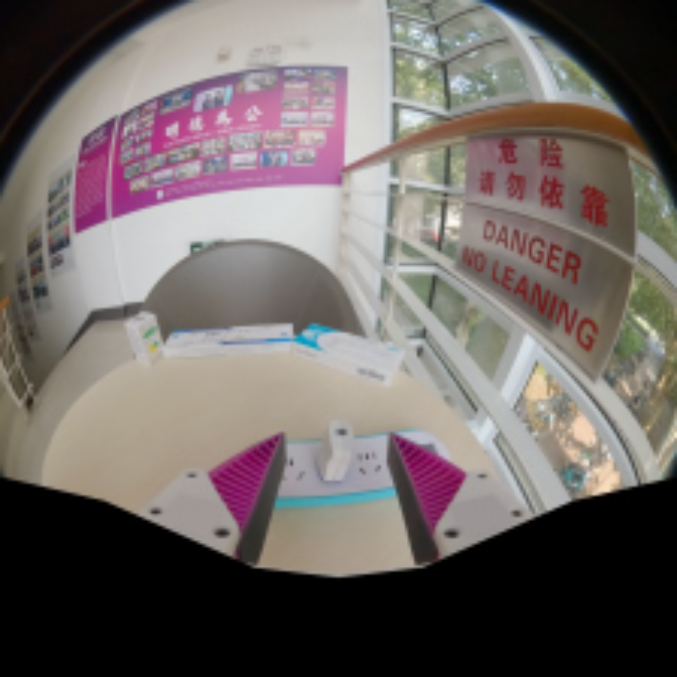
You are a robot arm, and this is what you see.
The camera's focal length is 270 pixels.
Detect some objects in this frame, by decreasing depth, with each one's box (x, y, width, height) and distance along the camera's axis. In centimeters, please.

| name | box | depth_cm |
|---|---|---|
| gray chair | [142, 239, 221, 99] | 97.8 |
| white blue flat box | [163, 323, 130, 34] | 40.8 |
| white blue flat box | [290, 323, 115, 64] | 36.1 |
| white small box | [124, 311, 39, 55] | 33.0 |
| white power strip | [278, 432, 172, 67] | 20.4 |
| white plug adapter | [317, 420, 37, 61] | 17.7 |

